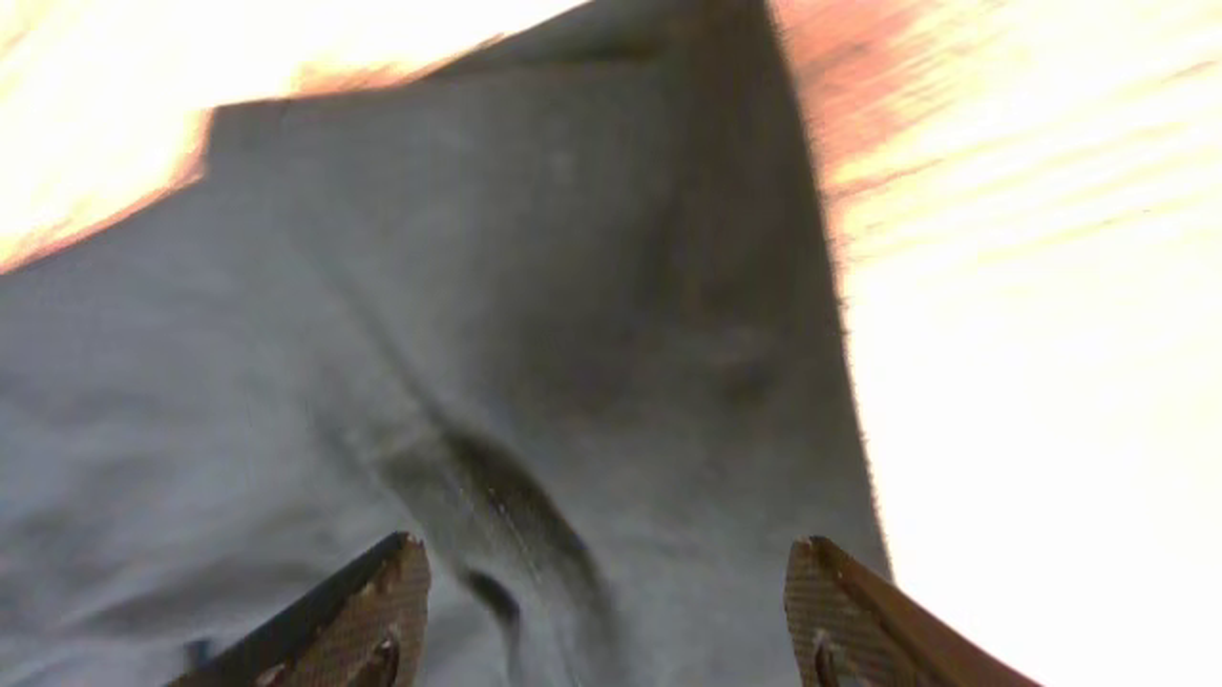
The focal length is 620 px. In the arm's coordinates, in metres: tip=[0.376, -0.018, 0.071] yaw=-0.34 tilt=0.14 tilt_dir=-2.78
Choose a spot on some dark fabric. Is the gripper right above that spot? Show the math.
Dark fabric: pixel (548, 201)
Going straight down, the gripper lands at: (637, 333)
Gap right in the image ≈ -0.021 m
Gap up in the image ≈ 0.034 m
Image right, in the arm's axes = (cos(yaw), sin(yaw)) = (cos(-0.34), sin(-0.34)) = (0.943, -0.333)
Image up, in the arm's axes = (-sin(yaw), cos(yaw)) = (0.333, 0.943)
Move = gap right × image right + gap up × image up = -0.021 × (0.943, -0.333) + 0.034 × (0.333, 0.943) = (-0.008, 0.039) m
Target = tip + move = (0.376, -0.018) + (-0.008, 0.039) = (0.368, 0.021) m
Distance to move = √((-0.008)² + 0.039²) = 0.040 m
Lined up (within 0.02 m)? 0.040 ≥ 0.02, so no
